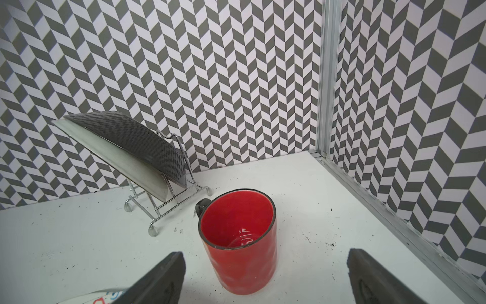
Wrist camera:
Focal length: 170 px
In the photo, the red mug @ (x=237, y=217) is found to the left of the gripper.
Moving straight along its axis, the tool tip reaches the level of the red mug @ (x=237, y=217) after 11.7cm.
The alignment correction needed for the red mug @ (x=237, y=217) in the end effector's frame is 2.3cm left and 9.2cm down.
